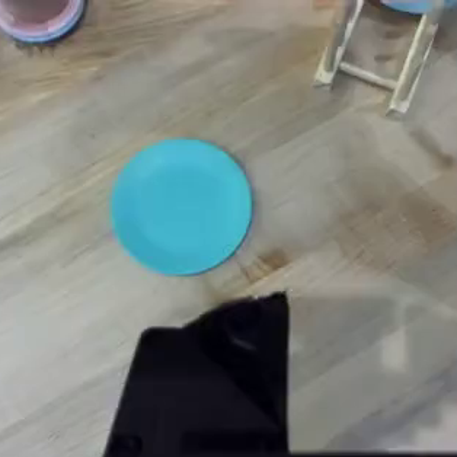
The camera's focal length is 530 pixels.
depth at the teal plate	43.7 cm
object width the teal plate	11.6 cm
